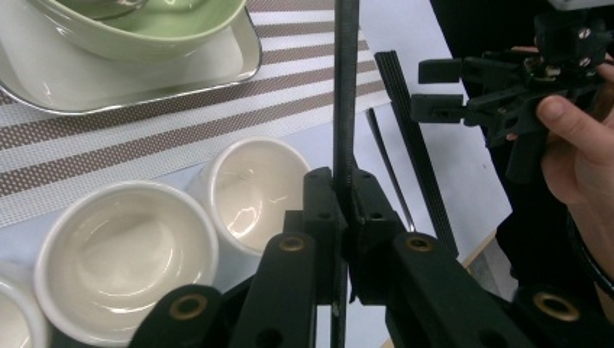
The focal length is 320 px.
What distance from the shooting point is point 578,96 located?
0.229m

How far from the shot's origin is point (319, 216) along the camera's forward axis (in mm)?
82

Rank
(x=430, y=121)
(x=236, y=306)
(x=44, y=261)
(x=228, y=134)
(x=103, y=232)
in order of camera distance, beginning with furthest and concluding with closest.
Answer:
(x=430, y=121), (x=228, y=134), (x=103, y=232), (x=44, y=261), (x=236, y=306)

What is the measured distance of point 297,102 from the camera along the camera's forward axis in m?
0.267

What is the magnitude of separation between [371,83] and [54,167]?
27.1cm

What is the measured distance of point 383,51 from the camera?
344 mm

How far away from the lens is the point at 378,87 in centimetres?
33.0

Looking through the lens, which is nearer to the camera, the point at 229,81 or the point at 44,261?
the point at 44,261

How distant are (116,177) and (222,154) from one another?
7.8 cm

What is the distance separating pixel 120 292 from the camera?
0.168 m

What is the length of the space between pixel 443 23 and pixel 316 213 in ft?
1.494

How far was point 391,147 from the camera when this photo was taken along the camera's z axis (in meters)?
0.325

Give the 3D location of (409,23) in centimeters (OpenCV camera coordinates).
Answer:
(12.4, -18.4, 38.4)

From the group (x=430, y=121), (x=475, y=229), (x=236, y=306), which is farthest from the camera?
(x=475, y=229)

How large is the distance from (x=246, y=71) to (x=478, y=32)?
0.407 m

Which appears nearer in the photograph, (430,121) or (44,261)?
(44,261)

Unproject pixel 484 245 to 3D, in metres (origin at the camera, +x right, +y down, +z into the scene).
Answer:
(0.224, 0.091, 0.396)

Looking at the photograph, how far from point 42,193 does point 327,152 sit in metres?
0.195

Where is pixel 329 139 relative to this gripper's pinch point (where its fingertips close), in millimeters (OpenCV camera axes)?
(10, -38, 165)

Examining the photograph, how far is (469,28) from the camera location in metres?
0.465

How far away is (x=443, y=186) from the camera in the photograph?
14.25 inches

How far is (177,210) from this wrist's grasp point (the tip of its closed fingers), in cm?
8.2

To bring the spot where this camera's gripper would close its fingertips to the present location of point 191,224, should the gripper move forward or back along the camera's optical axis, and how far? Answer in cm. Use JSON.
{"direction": "forward", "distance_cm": 3.4}

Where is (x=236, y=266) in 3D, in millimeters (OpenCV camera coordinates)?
(-48, 63, 213)

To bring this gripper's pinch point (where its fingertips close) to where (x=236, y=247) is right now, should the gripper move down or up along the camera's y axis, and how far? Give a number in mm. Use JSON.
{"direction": "down", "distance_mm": 27}

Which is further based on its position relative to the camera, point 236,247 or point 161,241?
point 161,241

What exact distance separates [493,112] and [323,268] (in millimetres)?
211
